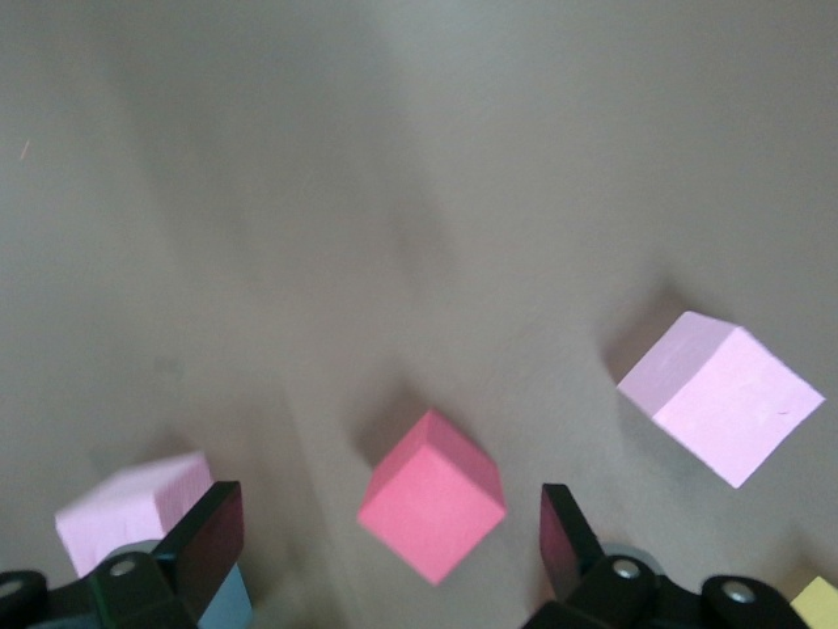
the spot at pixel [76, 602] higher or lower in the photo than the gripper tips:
lower
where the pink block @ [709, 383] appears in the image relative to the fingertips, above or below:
above
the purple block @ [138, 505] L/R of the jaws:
left
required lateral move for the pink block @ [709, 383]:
right
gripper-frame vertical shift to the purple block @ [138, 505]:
down: 52 millimeters
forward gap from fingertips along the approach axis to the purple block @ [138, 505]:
113 millimeters
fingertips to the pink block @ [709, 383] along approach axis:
90 millimeters
